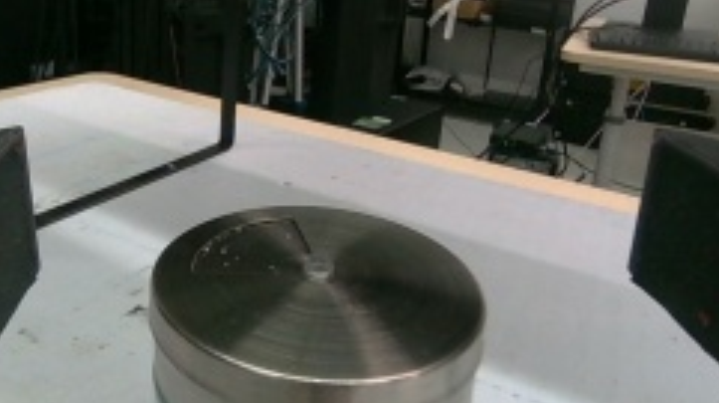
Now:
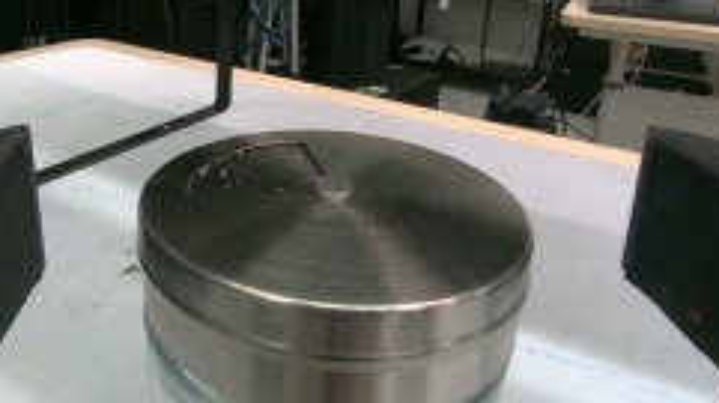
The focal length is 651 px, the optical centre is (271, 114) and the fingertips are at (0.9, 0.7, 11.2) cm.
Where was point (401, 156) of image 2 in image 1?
[380, 234]
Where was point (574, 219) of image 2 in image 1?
[564, 265]
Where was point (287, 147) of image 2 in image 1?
[280, 224]
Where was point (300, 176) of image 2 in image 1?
[290, 254]
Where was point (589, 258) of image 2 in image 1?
[575, 303]
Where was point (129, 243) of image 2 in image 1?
[135, 284]
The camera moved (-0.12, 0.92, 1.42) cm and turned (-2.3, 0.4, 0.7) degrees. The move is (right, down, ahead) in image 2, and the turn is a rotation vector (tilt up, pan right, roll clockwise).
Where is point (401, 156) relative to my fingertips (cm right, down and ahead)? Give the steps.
Match in image 1: (380, 234)
Lens distortion: small
Corrected for the turn = (380, 234) rotated by (2.3, -0.4, -0.7) degrees = (376, 206)
Shift in y = 206 − 156 = 50 px
Pixels from centre = 206 − 114 = 92 px
Depth = (focal length × move down − pixels from centre × move ahead) / shift = (651 × 0.92 − 92 × 1.42) / 50 = (598.92 − 130.64) / 50 = 468.28 / 50 = 9.4 cm
Right of the camera = (x − centre x) × depth / focal length = (401 − 271) × 9.4 / 651 = 1.9 cm
Down from the camera = (y − centre y) × depth / focal length = (156 − 114) × 9.4 / 651 = 0.6 cm
From the fingertips = (right, down, depth) − fingertips = (1.9, 0.6, 9.4) − (0.9, 0.7, 11.2) = (1.0, -0.1, -1.8) cm
Between the fingers? yes
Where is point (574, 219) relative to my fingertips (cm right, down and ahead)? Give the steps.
Match in image 1: (564, 265)
Lens distortion: small
Corrected for the turn = (564, 265) rotated by (2.3, -0.4, -0.7) degrees = (558, 234)
Shift in x = 558 − 574 = -16 px
Pixels from centre = 558 − 271 = 287 px
Depth = (focal length × move right − pixels from centre × move ahead) / shift = (651 × (-0.12) − 287 × 1.42) / (-16) = (-78.12 − 407.54) / (-16) = -485.66 / (-16) = 30.4 cm
Right of the camera = (x − centre x) × depth / focal length = (574 − 271) × 30.4 / 651 = 14.1 cm
Down from the camera = (y − centre y) × depth / focal length = (219 − 114) × 30.4 / 651 = 4.9 cm
From the fingertips = (right, down, depth) − fingertips = (14.1, 4.9, 30.4) − (0.9, 0.7, 11.2) = (13.2, 4.2, 19.2) cm
Between the fingers? no
